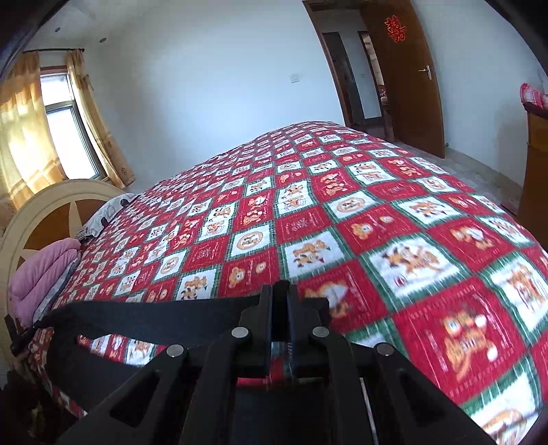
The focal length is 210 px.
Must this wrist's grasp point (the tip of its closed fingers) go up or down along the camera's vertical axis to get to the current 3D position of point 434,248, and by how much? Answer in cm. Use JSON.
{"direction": "up", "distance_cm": 2.3}

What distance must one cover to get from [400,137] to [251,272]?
2.893 m

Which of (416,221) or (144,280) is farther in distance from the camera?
(144,280)

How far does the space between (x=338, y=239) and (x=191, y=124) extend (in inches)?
92.69

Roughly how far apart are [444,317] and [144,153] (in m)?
2.825

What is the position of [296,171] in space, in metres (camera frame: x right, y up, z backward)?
(0.063, 0.193, -0.610)

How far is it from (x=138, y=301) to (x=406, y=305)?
461 millimetres

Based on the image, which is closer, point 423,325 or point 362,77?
point 423,325

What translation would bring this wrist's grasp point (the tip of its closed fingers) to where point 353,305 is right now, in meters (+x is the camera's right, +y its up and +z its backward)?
(0.072, -0.028, -0.051)

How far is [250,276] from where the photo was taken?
0.300m

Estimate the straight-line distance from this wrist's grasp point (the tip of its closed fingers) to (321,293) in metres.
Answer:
0.102

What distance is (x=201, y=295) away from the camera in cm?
30.3

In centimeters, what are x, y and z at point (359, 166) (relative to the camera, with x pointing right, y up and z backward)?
(22.1, 18.1, -50.1)

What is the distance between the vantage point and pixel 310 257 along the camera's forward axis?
11.04 inches

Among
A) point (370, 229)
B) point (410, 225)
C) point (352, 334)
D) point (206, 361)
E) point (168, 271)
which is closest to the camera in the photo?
point (206, 361)

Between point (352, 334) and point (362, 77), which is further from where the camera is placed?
point (362, 77)

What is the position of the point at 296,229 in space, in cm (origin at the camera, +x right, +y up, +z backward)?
(3.6, 1.0, -36.3)

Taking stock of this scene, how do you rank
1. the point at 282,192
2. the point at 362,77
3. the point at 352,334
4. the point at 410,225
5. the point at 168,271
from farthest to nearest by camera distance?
the point at 362,77
the point at 282,192
the point at 168,271
the point at 410,225
the point at 352,334

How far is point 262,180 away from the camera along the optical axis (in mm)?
618

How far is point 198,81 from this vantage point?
5.667 ft

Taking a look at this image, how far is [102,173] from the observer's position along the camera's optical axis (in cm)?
148.8

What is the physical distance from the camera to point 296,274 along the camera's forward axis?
0.864ft

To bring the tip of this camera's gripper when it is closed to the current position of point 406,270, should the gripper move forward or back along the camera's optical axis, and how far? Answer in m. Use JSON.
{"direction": "forward", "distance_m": 0.048}

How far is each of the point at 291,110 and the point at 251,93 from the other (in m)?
0.482

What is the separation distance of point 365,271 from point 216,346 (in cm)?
18.4

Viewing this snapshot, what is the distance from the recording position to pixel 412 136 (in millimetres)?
1971

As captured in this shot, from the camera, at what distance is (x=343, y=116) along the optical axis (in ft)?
6.825
